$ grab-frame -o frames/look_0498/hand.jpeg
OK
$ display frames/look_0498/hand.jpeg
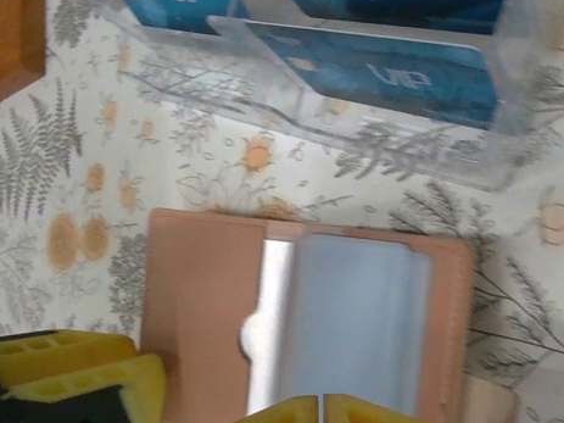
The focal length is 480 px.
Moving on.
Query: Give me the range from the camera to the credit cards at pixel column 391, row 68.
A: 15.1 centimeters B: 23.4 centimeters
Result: A
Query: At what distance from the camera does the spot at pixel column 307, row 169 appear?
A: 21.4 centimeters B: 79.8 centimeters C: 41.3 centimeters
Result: A
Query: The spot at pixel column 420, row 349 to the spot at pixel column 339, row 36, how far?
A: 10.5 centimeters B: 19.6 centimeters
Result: A
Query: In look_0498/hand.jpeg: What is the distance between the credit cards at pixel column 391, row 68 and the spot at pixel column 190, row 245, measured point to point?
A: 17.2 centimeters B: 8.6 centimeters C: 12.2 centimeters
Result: C
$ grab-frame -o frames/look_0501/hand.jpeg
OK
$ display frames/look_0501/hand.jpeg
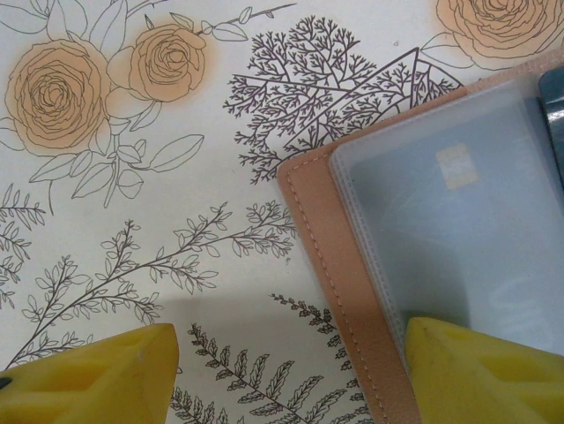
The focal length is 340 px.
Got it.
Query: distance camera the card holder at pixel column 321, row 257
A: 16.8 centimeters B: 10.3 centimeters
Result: B
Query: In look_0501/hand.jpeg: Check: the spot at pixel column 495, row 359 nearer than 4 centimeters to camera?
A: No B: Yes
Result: A
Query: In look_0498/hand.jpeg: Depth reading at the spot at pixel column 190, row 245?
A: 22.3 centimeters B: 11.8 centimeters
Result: A
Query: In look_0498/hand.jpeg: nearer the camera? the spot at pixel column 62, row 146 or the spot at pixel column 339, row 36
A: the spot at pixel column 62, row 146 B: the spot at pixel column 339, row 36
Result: B
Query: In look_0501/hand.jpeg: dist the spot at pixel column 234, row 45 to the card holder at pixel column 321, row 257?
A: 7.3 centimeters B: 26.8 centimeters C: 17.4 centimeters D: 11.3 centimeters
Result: A
